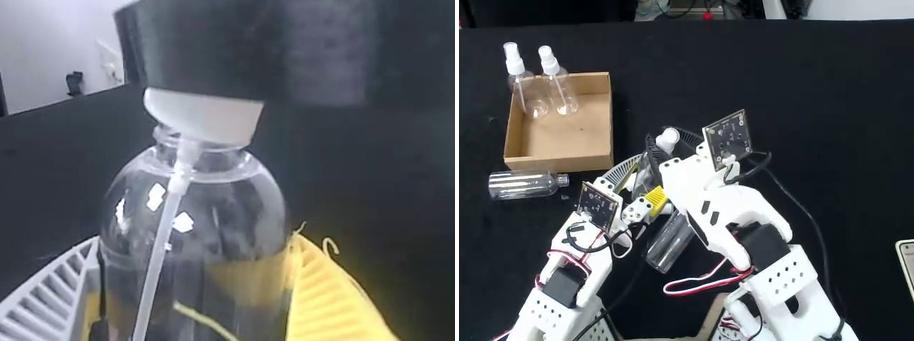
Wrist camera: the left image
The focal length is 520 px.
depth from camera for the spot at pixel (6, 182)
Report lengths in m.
Looks like 0.441 m.
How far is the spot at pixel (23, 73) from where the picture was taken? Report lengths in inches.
62.7 in, roughly.
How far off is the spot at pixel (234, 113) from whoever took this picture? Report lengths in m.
It's 0.102 m away.
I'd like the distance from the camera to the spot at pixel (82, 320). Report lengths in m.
0.105 m, roughly.
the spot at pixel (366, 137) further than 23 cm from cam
Yes
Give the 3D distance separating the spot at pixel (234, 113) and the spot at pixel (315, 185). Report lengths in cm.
Around 36.1 cm.
